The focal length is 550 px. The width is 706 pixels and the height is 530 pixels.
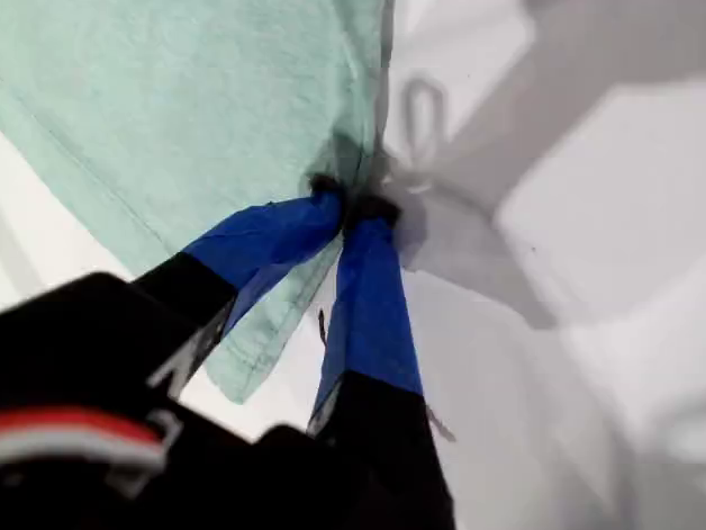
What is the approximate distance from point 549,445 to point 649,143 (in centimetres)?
8.1

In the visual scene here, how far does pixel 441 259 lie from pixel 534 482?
0.067 metres

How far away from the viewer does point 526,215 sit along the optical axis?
0.134 meters

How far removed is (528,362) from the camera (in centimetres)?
14.6

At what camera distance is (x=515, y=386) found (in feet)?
0.491

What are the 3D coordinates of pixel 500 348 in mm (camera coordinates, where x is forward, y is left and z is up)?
(149, -40, -22)

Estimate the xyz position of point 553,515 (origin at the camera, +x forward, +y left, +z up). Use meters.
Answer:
(0.153, -0.055, -0.069)

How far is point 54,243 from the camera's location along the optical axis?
321 mm

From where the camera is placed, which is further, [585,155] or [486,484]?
[486,484]

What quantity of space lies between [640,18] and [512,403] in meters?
0.097

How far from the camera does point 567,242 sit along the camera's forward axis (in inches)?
5.16

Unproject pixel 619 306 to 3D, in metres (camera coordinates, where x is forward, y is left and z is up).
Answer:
(0.128, -0.061, -0.010)

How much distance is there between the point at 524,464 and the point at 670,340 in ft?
0.178

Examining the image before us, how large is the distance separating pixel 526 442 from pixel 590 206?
6.8cm

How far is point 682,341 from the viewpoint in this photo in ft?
0.400

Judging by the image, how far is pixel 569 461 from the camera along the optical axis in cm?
14.6

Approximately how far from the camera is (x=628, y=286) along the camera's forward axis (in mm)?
126

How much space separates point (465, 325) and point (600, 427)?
0.041m

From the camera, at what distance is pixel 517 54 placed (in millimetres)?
124
